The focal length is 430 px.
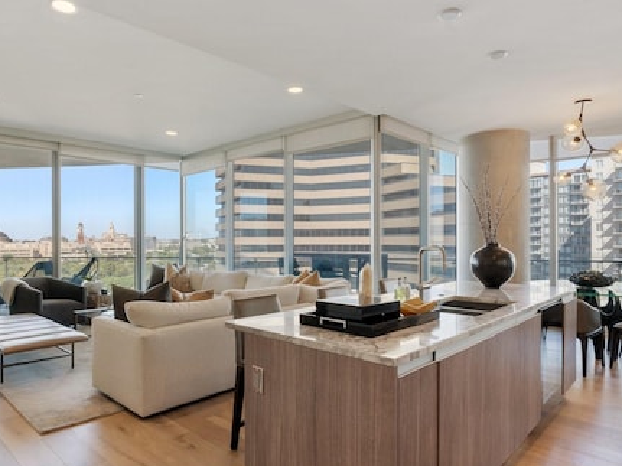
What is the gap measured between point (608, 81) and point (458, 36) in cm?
189

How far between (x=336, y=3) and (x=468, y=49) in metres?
1.25

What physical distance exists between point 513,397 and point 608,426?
122cm

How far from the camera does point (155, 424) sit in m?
2.83

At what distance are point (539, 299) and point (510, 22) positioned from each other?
1.76 meters

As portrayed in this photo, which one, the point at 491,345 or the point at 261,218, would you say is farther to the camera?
the point at 261,218

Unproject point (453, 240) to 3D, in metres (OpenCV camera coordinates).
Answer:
(2.18, 0.12, 6.97)

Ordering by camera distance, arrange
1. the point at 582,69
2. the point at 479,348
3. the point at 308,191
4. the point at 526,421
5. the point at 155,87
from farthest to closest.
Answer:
1. the point at 308,191
2. the point at 155,87
3. the point at 582,69
4. the point at 526,421
5. the point at 479,348

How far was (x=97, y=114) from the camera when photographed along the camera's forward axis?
17.7 feet

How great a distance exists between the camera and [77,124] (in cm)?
577

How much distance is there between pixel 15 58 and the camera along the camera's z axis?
360cm

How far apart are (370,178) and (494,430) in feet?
12.7

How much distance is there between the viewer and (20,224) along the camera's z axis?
6156 millimetres

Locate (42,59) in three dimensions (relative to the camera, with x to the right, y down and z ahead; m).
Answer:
(-2.38, -1.53, 3.66)

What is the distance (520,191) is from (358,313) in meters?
5.16

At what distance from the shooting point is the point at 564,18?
9.44ft

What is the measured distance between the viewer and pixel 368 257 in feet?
18.9

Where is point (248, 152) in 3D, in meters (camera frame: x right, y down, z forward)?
(-1.01, -1.29, 6.89)

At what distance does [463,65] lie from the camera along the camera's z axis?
364 cm

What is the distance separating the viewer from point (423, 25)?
289 cm

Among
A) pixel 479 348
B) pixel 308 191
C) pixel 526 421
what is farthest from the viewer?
pixel 308 191

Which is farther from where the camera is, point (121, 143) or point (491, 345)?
point (121, 143)

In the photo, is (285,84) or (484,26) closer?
(484,26)
